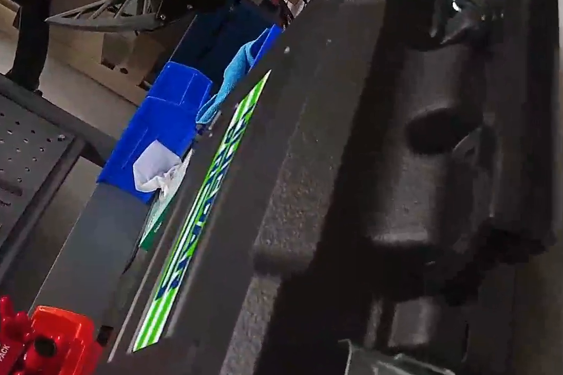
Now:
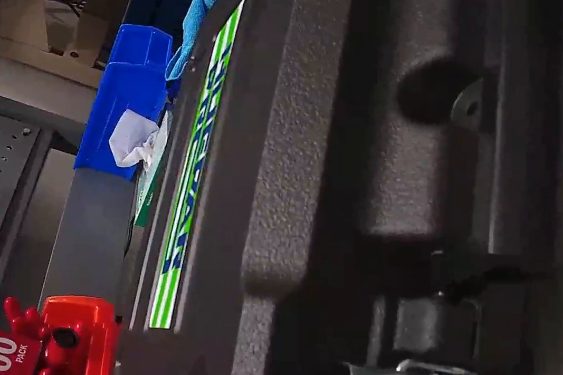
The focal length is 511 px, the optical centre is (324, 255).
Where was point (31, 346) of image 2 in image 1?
[13, 347]
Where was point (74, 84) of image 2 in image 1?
[119, 97]
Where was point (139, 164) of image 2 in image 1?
[156, 192]
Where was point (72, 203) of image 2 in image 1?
[86, 215]
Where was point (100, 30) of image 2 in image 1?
[153, 53]
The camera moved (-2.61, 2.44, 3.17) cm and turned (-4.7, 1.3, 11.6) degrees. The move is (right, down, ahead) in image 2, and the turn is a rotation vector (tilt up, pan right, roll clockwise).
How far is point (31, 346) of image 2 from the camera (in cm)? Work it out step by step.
In image 1: (13, 347)
Lens distortion: too large to triangulate
Depth by eye ≈ 34.1 cm
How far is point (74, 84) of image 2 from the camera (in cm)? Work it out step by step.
In image 1: (119, 97)
Lens distortion: too large to triangulate
Depth by eye ≈ 99.3 cm
